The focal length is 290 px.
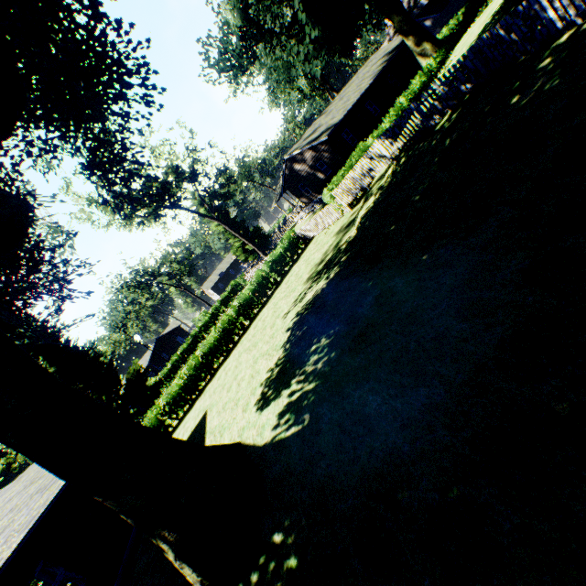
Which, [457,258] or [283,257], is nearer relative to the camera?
[457,258]

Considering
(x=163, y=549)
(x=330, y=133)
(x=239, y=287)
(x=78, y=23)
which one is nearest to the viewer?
(x=163, y=549)

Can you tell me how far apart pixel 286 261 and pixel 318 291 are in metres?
11.3

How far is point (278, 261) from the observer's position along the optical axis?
24.2m

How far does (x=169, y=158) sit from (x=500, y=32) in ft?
97.4

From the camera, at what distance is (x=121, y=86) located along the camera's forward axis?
11.3 m

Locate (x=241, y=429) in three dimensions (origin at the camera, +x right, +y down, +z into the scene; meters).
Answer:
(-1.83, 4.84, 10.36)

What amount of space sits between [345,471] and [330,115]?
110 feet

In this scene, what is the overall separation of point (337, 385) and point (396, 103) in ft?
71.4

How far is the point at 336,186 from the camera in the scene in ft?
62.3

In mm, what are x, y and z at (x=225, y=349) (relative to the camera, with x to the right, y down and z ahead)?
(-4999, 4183, 21766)

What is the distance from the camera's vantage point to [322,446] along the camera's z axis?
6207 millimetres

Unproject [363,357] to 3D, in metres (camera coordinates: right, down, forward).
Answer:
(1.73, 1.57, 7.12)

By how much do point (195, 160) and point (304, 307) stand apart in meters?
32.4

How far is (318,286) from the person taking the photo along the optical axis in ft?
47.0

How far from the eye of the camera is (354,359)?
24.3 feet

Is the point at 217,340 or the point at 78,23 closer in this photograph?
the point at 78,23

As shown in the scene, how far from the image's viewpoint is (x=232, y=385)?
15.2 meters

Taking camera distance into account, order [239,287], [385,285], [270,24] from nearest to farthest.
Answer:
1. [385,285]
2. [270,24]
3. [239,287]

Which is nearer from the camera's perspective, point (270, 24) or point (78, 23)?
point (78, 23)

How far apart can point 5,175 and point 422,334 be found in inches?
690

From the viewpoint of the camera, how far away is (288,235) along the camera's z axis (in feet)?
82.7

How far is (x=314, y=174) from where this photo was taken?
32.2 m
